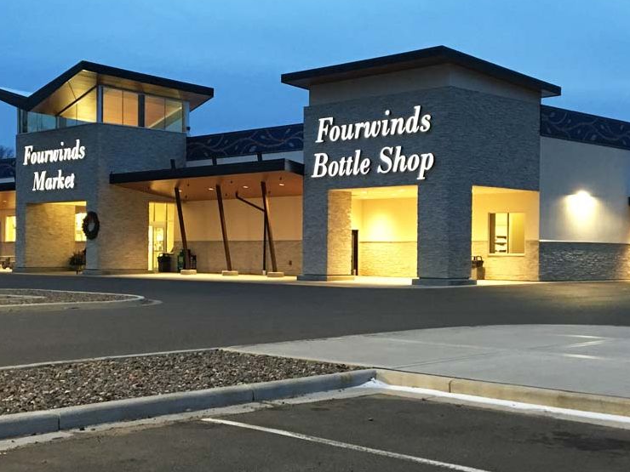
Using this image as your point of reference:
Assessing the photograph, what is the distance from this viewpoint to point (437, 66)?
33.3m

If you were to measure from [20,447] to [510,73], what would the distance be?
29765 millimetres

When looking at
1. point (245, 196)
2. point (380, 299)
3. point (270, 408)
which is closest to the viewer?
point (270, 408)

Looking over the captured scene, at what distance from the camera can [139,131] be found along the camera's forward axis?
1755 inches

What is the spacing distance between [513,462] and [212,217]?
39658 millimetres

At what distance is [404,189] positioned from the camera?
117 ft

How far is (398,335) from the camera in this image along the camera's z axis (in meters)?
15.0

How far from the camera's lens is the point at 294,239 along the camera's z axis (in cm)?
4229

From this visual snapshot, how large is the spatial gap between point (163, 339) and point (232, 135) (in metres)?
31.6

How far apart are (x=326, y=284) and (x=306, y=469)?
27460 millimetres

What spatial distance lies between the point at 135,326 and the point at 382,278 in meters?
23.8

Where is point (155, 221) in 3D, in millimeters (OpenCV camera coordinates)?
(-8519, -773, 48010)

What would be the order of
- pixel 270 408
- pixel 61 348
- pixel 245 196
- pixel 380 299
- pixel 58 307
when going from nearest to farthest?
pixel 270 408, pixel 61 348, pixel 58 307, pixel 380 299, pixel 245 196

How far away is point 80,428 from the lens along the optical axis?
803 cm

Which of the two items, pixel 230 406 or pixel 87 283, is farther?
pixel 87 283

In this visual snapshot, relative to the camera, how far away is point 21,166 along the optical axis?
4800cm

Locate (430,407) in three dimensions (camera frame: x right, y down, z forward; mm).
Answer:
(1171, 1747, 9256)

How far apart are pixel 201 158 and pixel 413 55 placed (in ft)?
54.3

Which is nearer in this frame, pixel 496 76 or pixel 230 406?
pixel 230 406

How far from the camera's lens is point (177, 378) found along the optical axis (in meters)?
10.1

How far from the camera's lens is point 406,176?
112 ft

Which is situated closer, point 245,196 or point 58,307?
point 58,307

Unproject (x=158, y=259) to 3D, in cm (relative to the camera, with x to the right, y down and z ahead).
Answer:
(-811, 124, 4676)
